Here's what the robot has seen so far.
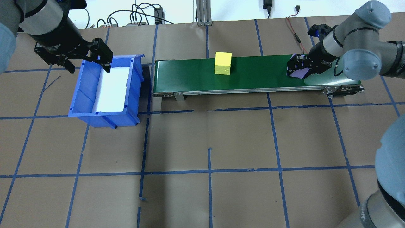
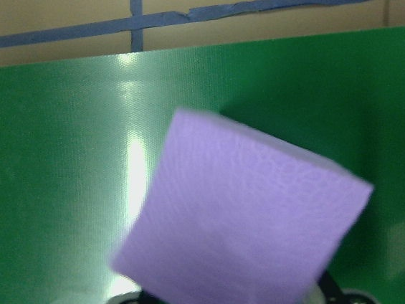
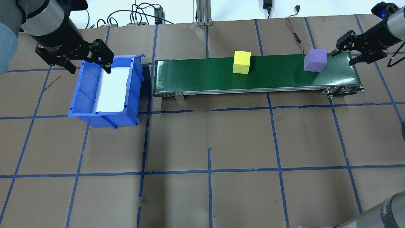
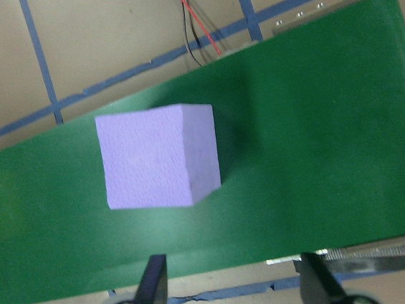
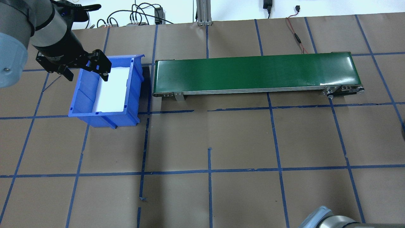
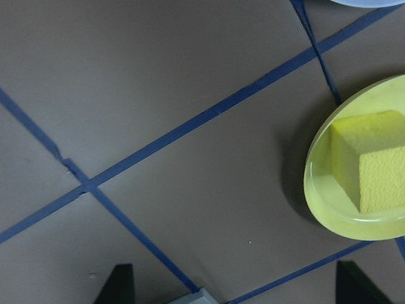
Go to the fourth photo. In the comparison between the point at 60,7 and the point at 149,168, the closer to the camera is the point at 149,168.
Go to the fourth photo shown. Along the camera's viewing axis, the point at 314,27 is 0.218 m out.
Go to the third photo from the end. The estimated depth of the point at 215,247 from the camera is 0.255 m.
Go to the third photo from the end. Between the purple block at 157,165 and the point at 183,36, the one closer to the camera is the purple block at 157,165.
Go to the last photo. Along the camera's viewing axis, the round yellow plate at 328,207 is 0.335 m out.
